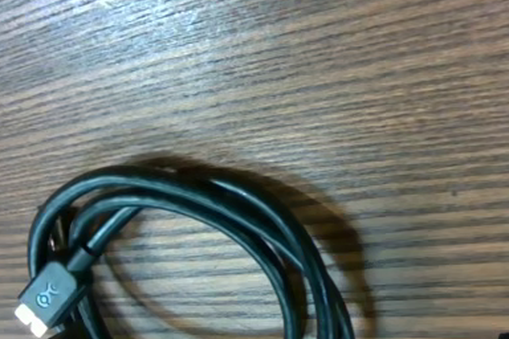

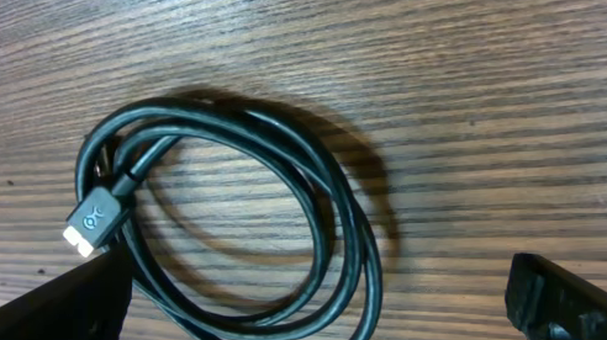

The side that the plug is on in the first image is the left.
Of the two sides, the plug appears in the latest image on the left.
